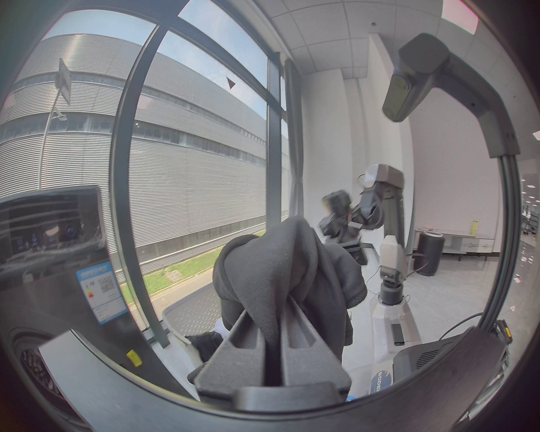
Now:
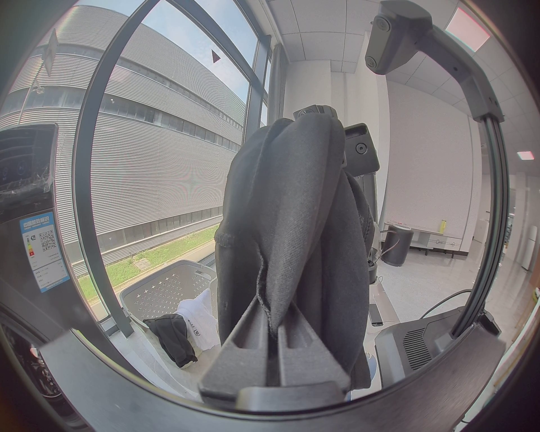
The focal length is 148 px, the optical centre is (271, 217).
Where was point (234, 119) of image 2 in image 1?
[256, 135]
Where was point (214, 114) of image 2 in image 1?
[236, 130]
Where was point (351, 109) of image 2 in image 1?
[369, 114]
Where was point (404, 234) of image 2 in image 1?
[435, 242]
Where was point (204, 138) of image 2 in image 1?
[228, 155]
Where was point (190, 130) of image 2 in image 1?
[214, 148]
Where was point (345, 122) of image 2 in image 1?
[366, 126]
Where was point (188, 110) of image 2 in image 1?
[211, 130]
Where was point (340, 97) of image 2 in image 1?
[358, 100]
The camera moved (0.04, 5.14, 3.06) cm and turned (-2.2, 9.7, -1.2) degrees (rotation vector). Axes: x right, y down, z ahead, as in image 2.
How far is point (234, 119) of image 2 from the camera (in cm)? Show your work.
Same point in image 1: (256, 135)
Lens distortion: too large to triangulate
Depth ≈ 119.6 cm
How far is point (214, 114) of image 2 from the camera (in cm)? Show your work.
Same point in image 1: (236, 130)
Lens distortion: too large to triangulate
Depth ≈ 96.5 cm
